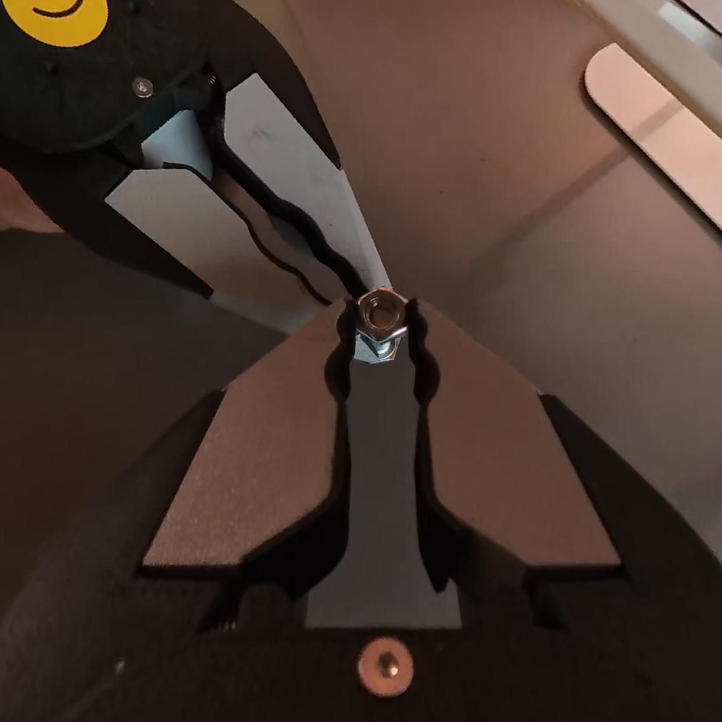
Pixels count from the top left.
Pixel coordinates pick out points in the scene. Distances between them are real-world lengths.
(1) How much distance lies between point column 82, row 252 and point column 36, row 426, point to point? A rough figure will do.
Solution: 0.09 m
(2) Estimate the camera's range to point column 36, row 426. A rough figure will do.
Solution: 0.23 m
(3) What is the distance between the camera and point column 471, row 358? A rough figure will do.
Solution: 0.11 m
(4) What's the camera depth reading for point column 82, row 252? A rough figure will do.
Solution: 0.25 m
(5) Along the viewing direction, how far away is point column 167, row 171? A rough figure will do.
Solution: 0.15 m
